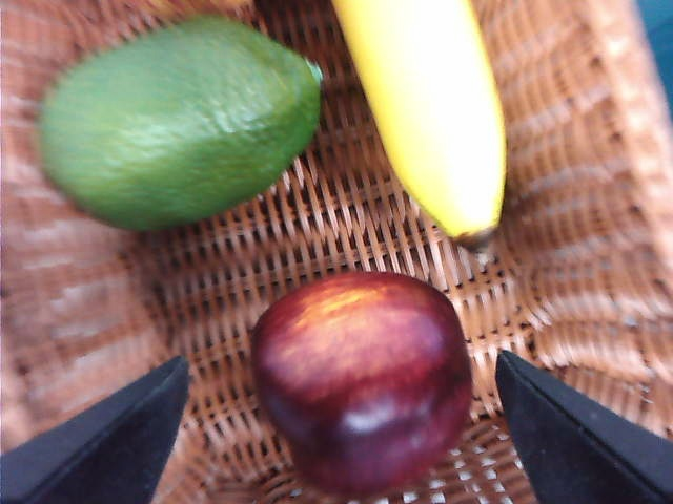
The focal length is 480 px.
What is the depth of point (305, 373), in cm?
12.5
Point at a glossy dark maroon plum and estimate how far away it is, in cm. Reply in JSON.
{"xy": [363, 381], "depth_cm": 12.4}
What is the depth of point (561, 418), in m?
0.09
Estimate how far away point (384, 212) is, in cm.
18.2
